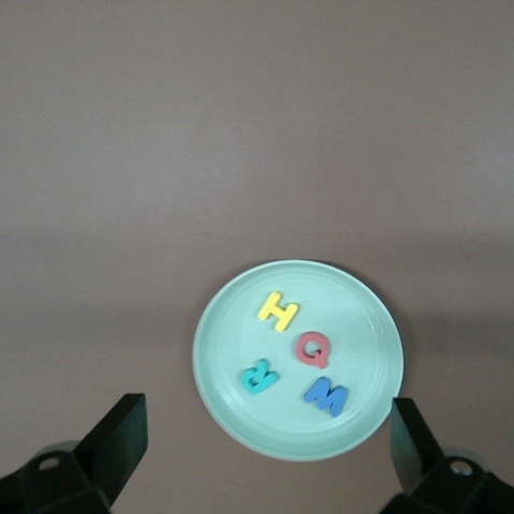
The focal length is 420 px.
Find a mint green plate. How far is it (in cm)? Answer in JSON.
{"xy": [272, 422], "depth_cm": 42.5}
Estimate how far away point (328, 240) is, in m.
0.400
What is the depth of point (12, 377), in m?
0.451
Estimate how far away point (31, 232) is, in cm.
42.5
